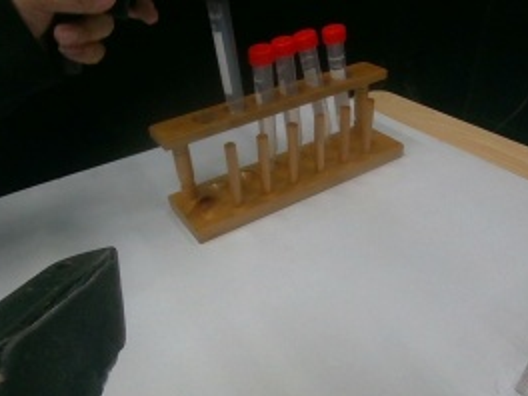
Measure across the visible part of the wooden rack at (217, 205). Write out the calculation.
Physical size ≈ 19.7 cm
Opposite edges: (181, 182), (370, 122)
Size in the image = √((370 - 181)² + (182 - 122)²) = 198 px
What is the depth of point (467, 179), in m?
0.43
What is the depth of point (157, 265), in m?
0.35
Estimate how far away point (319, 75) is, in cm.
40.7
